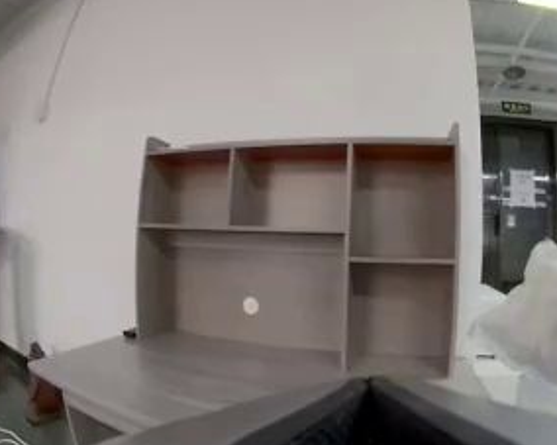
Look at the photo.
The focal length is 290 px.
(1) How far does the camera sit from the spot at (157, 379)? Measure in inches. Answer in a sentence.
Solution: The depth of the spot at (157, 379) is 23.3 in.
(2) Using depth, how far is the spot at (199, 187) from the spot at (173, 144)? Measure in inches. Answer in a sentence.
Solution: The spot at (173, 144) lies at a distance from the spot at (199, 187) of about 8.1 in.
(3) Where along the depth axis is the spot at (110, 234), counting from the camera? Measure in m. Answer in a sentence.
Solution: Measured from the camera, the spot at (110, 234) is 1.099 m away.
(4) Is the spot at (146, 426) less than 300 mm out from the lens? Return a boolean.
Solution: False
